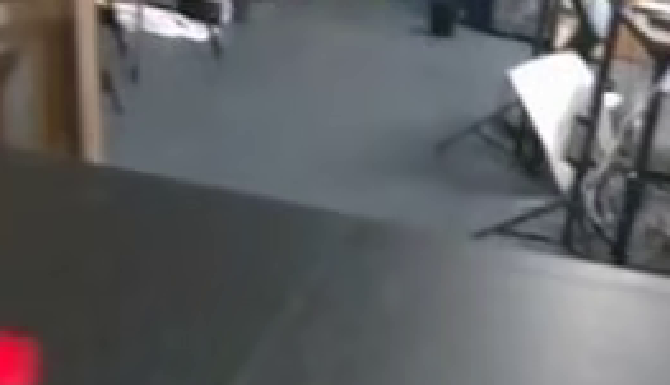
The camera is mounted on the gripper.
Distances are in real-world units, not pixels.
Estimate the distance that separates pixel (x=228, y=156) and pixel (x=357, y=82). 1.37 m
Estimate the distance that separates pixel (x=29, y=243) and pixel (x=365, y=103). 3.48 m
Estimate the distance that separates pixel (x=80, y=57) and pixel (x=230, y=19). 4.22 m
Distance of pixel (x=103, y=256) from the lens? 0.54 m
